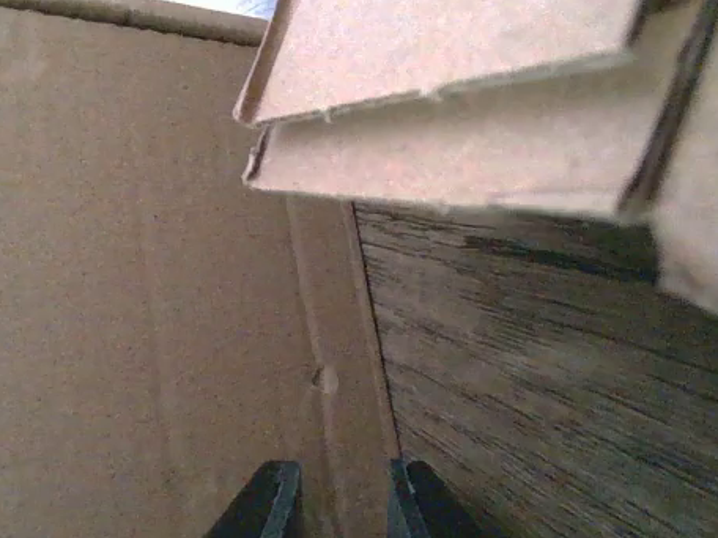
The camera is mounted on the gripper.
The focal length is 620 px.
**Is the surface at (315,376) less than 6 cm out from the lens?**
no

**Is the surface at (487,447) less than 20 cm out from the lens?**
yes

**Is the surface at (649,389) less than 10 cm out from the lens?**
yes

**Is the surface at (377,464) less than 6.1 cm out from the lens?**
no

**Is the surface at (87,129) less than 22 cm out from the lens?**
yes

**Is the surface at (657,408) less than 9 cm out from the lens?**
yes

